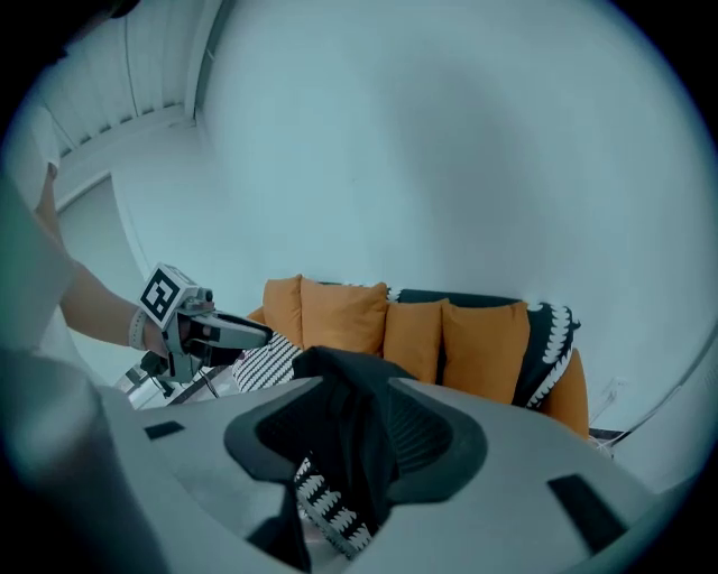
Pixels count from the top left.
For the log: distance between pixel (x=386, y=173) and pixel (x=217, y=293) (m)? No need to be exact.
1.66
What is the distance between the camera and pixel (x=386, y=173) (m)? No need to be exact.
0.40
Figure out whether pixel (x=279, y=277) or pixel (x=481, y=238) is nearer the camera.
pixel (x=481, y=238)
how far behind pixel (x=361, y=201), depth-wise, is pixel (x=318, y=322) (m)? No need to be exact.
0.15
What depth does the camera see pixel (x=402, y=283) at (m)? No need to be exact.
0.55
